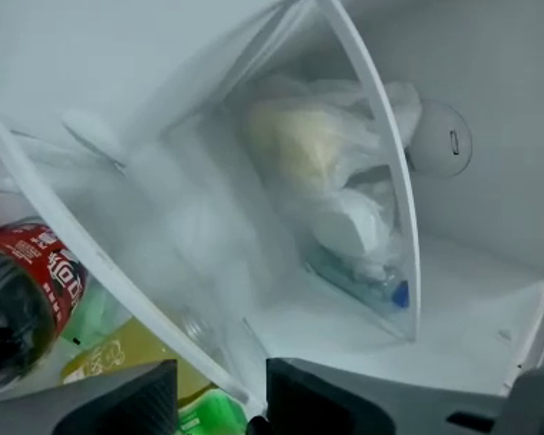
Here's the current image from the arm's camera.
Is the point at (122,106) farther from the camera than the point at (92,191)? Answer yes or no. no
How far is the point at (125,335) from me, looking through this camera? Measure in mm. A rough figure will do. Approximately 142mm.
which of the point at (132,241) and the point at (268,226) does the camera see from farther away The more distant is the point at (268,226).
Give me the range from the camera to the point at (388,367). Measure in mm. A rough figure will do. Maybe 259mm.
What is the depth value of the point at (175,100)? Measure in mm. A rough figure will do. Roughly 216mm.
